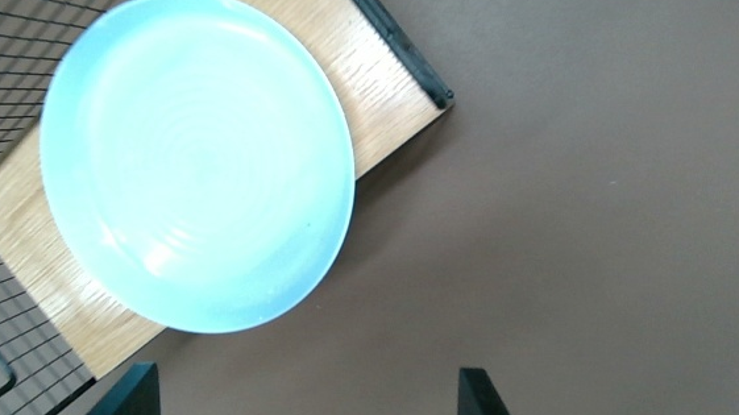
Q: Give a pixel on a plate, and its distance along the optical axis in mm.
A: (196,157), 300 millimetres
